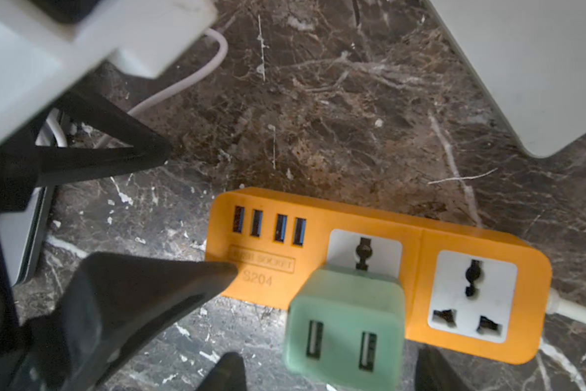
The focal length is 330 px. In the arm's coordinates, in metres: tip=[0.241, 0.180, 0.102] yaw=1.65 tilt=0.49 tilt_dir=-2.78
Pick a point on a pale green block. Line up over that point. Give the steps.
Pale green block: at (342, 332)
Where the gripper would land: (339, 341)
Offset right in the picture ≈ 0.001 m
Offset up in the picture ≈ 0.003 m
Picture right, in the arm's axes = (cos(yaw), sin(yaw)) = (cos(1.65), sin(1.65)) = (-0.079, 0.997)
Picture up, in the arm's axes = (-sin(yaw), cos(yaw)) = (-0.997, -0.079)
Move = offset right · picture right + offset up · picture up = 0.001 · (-0.079, 0.997) + 0.003 · (-0.997, -0.079) = (-0.003, 0.001) m
Target = tip + move = (0.241, 0.180) + (-0.003, 0.001) = (0.238, 0.181) m
Length of the move = √((-0.003)² + 0.001²) = 0.003 m
Already lined up (within 0.02 m)? 0.003 < 0.02, so yes
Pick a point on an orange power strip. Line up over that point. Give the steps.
Orange power strip: at (422, 254)
Where the gripper would land: (339, 341)
Offset right in the picture ≈ 0.032 m
Offset up in the picture ≈ 0.020 m
Picture right, in the arm's axes = (cos(yaw), sin(yaw)) = (cos(1.65), sin(1.65)) = (-0.079, 0.997)
Picture up, in the arm's axes = (-sin(yaw), cos(yaw)) = (-0.997, -0.079)
Move = offset right · picture right + offset up · picture up = 0.032 · (-0.079, 0.997) + 0.020 · (-0.997, -0.079) = (-0.022, 0.030) m
Target = tip + move = (0.241, 0.180) + (-0.022, 0.030) = (0.219, 0.210) m
Length of the move = √((-0.022)² + 0.030²) = 0.037 m
Already lined up (within 0.02 m)? 0.037 ≥ 0.02, so no
